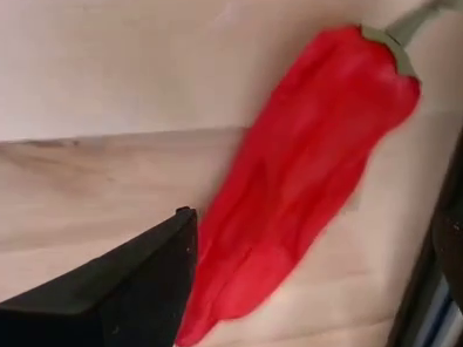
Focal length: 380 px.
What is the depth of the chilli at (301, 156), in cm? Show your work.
Real size ≈ 3.6 cm
Endpoints: (256, 122), (350, 193)
Apparent size = √((350 − 256)² + (193 − 122)²) = 118 px
Distance = focal length × real size / apparent size = 380 × 3.6 / 118 = 11.6 cm
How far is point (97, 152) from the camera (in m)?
0.123
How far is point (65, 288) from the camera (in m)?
0.062
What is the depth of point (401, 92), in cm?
10.1
